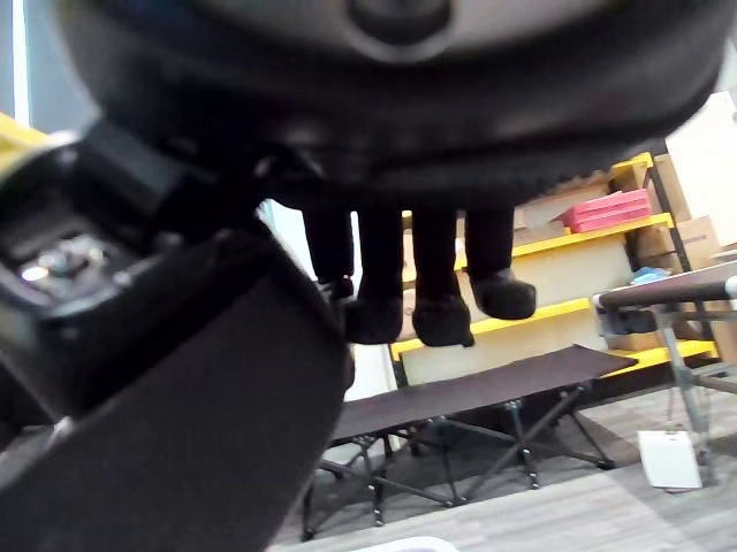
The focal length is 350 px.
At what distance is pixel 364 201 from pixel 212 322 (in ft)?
0.120

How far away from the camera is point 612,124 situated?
0.052 meters

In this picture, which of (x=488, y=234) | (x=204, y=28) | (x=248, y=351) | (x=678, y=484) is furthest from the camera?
(x=678, y=484)

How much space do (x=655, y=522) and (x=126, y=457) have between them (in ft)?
5.123

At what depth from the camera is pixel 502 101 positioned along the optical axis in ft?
0.159

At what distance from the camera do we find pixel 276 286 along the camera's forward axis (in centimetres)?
7.0

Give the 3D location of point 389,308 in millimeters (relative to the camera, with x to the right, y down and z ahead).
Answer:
(4, 8, 111)

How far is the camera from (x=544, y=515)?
1.272 meters

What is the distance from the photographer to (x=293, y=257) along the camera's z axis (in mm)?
76

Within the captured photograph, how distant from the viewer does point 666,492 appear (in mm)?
1211

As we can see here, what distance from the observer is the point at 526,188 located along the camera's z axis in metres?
0.066

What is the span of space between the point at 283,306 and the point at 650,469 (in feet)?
5.534

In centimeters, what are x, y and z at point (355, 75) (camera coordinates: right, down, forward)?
(-0.3, -2.7, 4.6)

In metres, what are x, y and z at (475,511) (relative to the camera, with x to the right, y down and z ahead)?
(0.397, 0.920, 1.409)

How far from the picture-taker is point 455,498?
149.5 centimetres

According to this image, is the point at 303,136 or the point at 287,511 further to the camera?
the point at 287,511

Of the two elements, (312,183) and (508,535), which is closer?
(312,183)

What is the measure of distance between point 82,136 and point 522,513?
1660 mm

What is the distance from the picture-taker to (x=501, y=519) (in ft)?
4.323

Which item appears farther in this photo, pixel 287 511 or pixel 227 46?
pixel 287 511

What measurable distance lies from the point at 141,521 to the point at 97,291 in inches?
1.36

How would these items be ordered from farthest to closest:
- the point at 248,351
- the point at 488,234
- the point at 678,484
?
the point at 678,484
the point at 488,234
the point at 248,351

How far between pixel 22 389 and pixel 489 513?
5.322 ft
